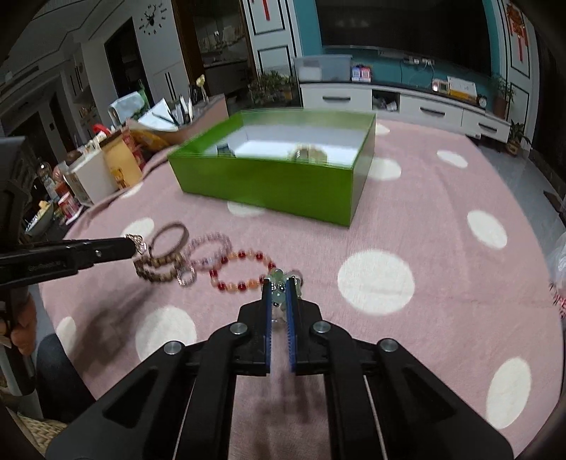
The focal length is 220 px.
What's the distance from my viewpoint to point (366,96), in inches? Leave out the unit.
56.0
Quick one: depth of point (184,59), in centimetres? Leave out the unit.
184.4
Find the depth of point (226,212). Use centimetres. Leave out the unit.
27.9
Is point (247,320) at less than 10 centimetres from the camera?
yes
